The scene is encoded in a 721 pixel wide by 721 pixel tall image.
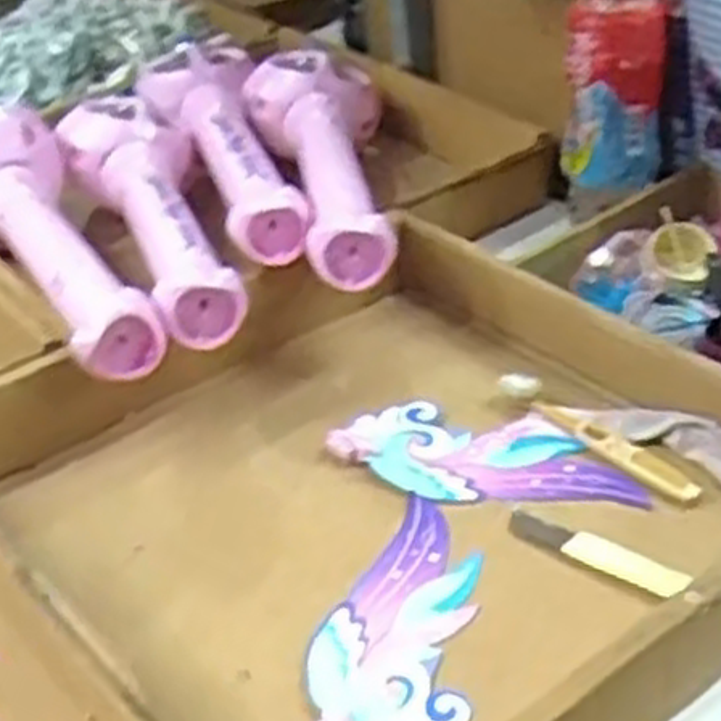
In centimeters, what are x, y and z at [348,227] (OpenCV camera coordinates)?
(-0.7, -7.6, 68.3)

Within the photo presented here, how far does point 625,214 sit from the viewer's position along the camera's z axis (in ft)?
2.459

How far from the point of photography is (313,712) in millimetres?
498

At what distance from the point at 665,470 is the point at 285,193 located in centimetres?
28.2

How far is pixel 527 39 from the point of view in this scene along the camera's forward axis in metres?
0.877

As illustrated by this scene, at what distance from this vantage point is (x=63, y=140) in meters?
0.861

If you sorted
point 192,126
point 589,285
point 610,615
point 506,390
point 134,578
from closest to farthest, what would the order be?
point 610,615
point 134,578
point 506,390
point 589,285
point 192,126

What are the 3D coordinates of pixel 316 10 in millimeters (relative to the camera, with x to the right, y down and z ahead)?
(-43, -343, 1188)

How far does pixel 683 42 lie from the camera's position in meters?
0.772

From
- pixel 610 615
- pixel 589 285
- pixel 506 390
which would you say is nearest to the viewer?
pixel 610 615

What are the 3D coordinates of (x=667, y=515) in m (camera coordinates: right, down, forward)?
(0.155, 0.078, 0.589)

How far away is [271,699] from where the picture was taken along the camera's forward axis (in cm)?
51.2

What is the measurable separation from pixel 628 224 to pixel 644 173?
5.1 centimetres

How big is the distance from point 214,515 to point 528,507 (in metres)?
0.166

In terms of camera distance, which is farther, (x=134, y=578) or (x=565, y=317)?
(x=565, y=317)

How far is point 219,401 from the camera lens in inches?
27.88

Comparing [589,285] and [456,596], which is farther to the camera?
[589,285]

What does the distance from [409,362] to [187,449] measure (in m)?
0.147

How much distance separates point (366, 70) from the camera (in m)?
0.956

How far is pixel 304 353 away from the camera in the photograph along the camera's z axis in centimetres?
73.0

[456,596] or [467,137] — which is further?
[467,137]

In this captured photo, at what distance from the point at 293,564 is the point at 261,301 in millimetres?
203

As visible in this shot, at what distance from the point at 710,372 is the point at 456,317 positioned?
0.211 metres
